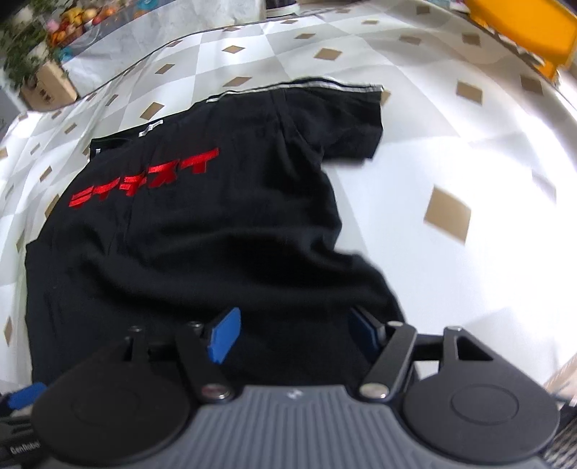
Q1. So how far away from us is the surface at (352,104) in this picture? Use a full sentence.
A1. Looking through the camera, the surface at (352,104) is about 27.2 centimetres away.

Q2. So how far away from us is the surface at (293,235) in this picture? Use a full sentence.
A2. Looking through the camera, the surface at (293,235) is about 21.4 centimetres away.

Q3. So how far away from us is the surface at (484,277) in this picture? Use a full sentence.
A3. Looking through the camera, the surface at (484,277) is about 18.7 centimetres away.

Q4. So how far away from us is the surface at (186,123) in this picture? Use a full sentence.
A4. Looking through the camera, the surface at (186,123) is about 29.5 centimetres away.

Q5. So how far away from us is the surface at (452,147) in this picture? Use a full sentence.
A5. Looking through the camera, the surface at (452,147) is about 25.0 centimetres away.

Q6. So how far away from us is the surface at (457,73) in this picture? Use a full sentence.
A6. Looking through the camera, the surface at (457,73) is about 31.3 centimetres away.

